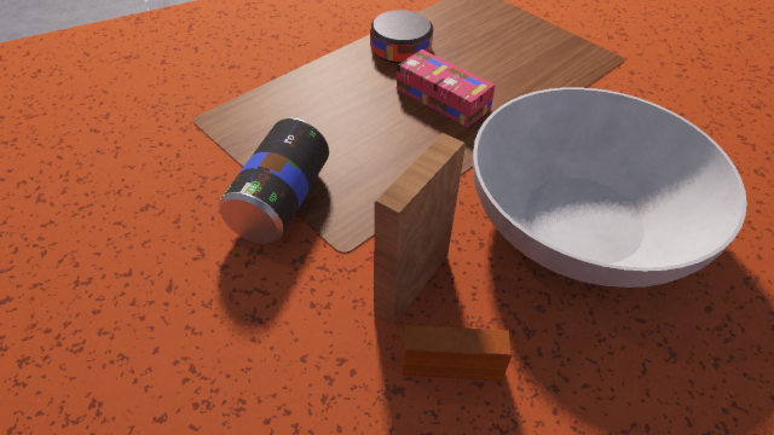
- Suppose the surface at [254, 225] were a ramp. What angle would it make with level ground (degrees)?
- 90°
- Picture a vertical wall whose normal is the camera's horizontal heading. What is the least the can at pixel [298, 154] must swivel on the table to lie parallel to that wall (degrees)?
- 72°
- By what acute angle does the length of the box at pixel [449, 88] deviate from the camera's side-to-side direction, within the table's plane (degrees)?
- 41°
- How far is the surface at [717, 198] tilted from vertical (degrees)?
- 25°
